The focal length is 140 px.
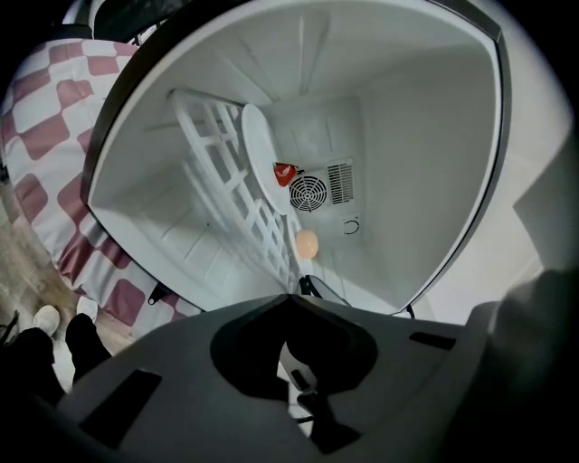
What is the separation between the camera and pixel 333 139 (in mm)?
205

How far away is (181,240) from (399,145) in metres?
0.383

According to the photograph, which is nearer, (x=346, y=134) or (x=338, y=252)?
(x=346, y=134)

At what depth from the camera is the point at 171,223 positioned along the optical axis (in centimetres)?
21.0

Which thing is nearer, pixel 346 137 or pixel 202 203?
pixel 346 137

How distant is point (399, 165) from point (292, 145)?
0.169 m

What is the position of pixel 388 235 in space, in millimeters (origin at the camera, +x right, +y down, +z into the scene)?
(180, 11, 216)

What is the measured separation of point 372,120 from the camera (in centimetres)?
15.7

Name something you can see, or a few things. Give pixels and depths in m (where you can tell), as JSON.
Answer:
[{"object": "shelf", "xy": [222, 172]}, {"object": "fan grille", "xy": [308, 192], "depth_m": 0.263}]

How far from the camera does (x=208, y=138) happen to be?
72 millimetres

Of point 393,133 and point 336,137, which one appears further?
point 336,137

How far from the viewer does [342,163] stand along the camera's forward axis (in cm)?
23.1

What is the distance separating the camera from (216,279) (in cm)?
29.4

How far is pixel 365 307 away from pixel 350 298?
0.112ft

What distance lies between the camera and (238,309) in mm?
76

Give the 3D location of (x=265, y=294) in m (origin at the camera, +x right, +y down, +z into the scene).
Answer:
(-0.058, 0.159, 0.315)

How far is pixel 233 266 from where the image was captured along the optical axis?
0.365m

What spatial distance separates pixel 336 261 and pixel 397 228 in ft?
0.565
